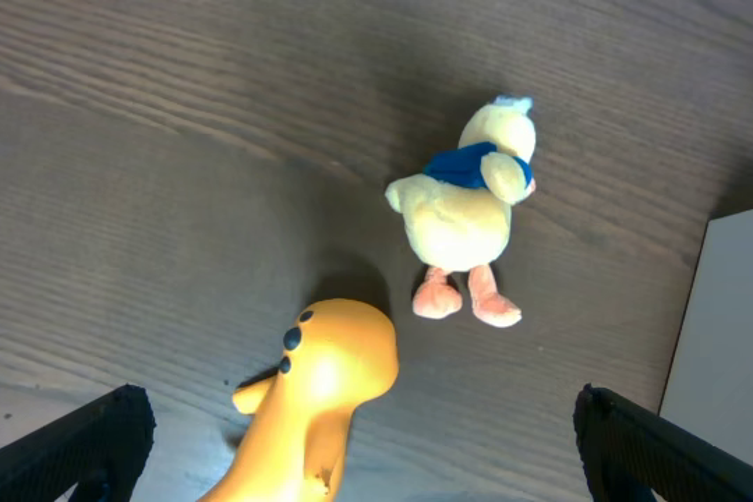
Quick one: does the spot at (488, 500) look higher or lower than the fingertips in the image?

The spot at (488, 500) is lower in the image.

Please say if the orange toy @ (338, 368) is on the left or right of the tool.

It's left for the orange toy @ (338, 368).

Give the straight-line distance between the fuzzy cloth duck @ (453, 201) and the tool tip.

About 0.185 m from the fuzzy cloth duck @ (453, 201).

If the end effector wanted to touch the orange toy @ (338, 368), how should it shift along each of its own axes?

Using the gripper's own axes, the move from the fingertips to the orange toy @ (338, 368) is 0.011 m left, 0.091 m down and 0.119 m forward.

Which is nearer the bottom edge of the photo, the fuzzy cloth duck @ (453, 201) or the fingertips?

The fingertips are closer to the bottom edge than the fuzzy cloth duck @ (453, 201).

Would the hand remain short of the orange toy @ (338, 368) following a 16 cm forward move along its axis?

no

